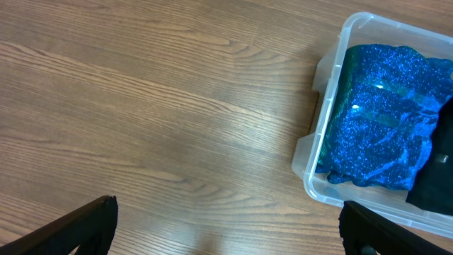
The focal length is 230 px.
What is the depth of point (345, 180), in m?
0.348
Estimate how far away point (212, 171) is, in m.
0.448
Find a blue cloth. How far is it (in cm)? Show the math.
Pixel: (395, 83)
Endpoints: (370, 184), (406, 47)
Span in the image = √((406 - 370)² + (184 - 47)²) = 142 px
Physical span ≈ 20.6 cm
Depth = focal length · physical span / span in the image = 230 · 20.6 / 142 = 33.4 cm
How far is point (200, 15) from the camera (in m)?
0.463
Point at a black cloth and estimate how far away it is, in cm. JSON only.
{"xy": [429, 195], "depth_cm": 34.4}
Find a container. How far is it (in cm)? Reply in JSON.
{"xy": [369, 28], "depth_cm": 33.7}
